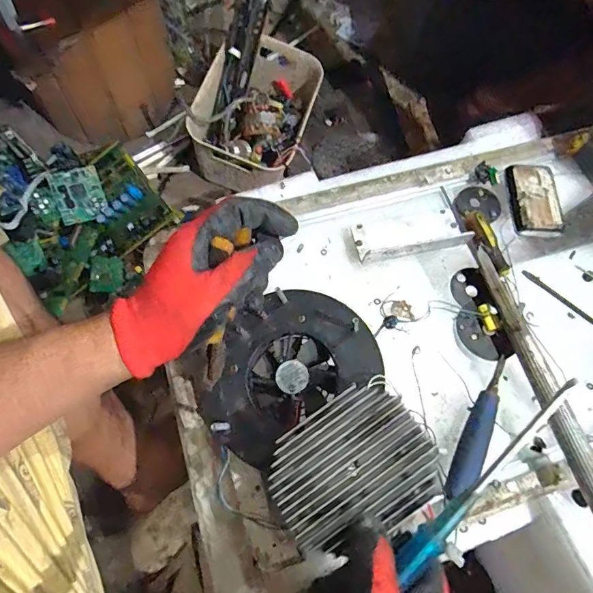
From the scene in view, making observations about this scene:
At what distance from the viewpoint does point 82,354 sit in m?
0.29

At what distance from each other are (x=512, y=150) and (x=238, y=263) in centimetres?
47.7

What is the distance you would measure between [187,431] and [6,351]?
0.645 ft

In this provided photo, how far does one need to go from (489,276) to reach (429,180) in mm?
161

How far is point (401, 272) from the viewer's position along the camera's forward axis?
1.653ft

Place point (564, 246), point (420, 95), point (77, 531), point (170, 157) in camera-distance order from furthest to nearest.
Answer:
point (420, 95) > point (170, 157) > point (564, 246) > point (77, 531)

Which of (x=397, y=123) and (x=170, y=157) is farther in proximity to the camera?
(x=397, y=123)

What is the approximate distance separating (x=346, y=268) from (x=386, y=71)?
0.76m

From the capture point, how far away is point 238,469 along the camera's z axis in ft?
1.38

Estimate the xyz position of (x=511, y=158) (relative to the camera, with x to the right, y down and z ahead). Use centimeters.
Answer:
(28.8, -18.5, 57.9)

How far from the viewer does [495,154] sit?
0.58 metres

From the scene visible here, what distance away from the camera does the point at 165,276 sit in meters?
0.30

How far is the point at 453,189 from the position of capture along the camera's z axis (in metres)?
0.56

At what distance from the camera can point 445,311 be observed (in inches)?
19.30

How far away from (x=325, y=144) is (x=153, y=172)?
1.204 feet

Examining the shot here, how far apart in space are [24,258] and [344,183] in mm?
581

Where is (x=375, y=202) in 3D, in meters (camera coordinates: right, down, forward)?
(0.101, -0.121, 0.552)

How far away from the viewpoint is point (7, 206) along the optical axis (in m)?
0.76

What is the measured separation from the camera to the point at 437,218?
1.781ft

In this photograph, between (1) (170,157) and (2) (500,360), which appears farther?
(1) (170,157)

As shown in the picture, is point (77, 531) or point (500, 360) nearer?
point (77, 531)

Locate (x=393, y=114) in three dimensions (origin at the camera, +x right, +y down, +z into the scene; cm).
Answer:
(23.5, -44.2, 104.8)

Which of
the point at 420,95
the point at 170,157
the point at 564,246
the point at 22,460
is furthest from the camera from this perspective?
the point at 420,95
